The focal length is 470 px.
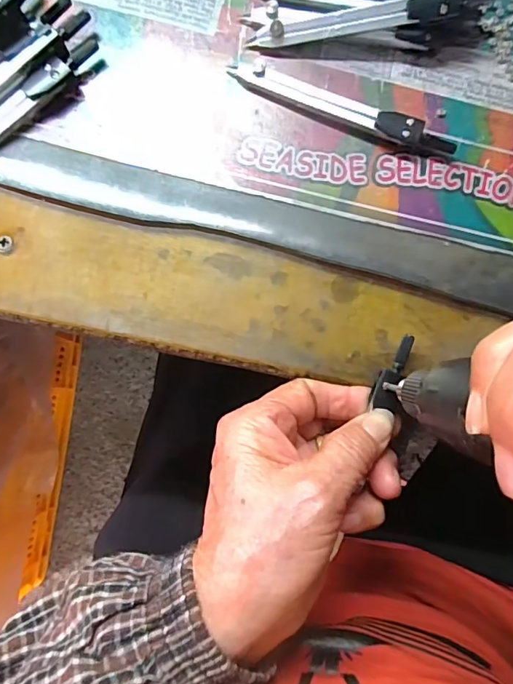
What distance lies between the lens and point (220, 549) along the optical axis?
0.547ft

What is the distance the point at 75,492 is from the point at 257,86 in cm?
78.4

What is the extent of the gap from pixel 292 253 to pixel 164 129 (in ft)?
0.290

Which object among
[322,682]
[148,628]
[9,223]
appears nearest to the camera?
[148,628]

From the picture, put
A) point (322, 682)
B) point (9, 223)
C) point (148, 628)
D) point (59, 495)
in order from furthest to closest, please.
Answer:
point (59, 495), point (9, 223), point (322, 682), point (148, 628)

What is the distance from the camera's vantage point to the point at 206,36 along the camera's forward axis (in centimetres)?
24.2

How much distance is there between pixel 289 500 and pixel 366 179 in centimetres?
15.8

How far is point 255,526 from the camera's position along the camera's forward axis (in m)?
0.168

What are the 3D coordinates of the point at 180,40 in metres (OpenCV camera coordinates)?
(-0.038, -0.149, 0.241)

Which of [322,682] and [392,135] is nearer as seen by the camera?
[322,682]

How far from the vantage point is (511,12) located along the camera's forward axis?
249 mm

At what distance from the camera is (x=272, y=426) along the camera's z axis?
0.195 meters

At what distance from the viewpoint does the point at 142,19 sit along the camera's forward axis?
0.788 ft

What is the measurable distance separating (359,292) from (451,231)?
0.054 meters

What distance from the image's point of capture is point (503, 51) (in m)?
0.247

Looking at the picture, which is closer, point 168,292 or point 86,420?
point 168,292

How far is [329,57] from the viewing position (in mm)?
247

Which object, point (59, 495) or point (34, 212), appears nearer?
point (34, 212)

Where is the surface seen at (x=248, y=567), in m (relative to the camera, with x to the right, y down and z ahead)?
(-0.003, 0.080, 0.161)

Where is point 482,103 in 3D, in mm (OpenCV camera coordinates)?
(115, -120, 242)

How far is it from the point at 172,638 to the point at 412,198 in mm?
218

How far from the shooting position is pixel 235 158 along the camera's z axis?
0.766ft

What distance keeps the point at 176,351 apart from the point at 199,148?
0.100 meters
